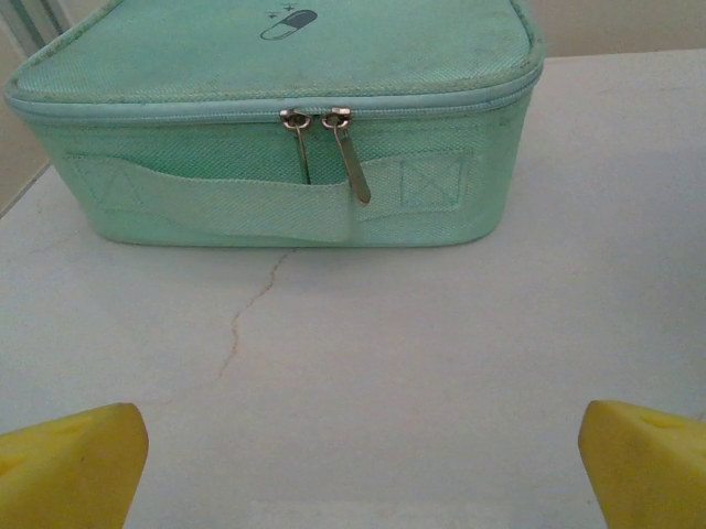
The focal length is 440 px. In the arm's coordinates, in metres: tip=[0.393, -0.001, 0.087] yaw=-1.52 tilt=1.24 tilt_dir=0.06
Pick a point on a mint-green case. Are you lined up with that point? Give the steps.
Mint-green case: pixel (277, 121)
Where the gripper would land if it went straight down: (373, 522)
Gap right in the picture ~ -0.031 m
Gap up in the picture ~ 0.124 m
Picture right, in the arm's axes = (cos(yaw), sin(yaw)) = (cos(-1.52), sin(-1.52)) = (0.051, -0.999)
Picture up, in the arm's axes = (-sin(yaw), cos(yaw)) = (0.999, 0.051)
Move = gap right * picture right + gap up * picture up = -0.031 * (0.051, -0.999) + 0.124 * (0.999, 0.051) = (0.122, 0.037) m
Goal = tip + move = (0.393, -0.001) + (0.122, 0.037) = (0.515, 0.036) m
Distance to move = sqrt(0.122**2 + 0.037**2) = 0.127 m
Lined up (within 0.02 m)? 0.127 >= 0.02, so no
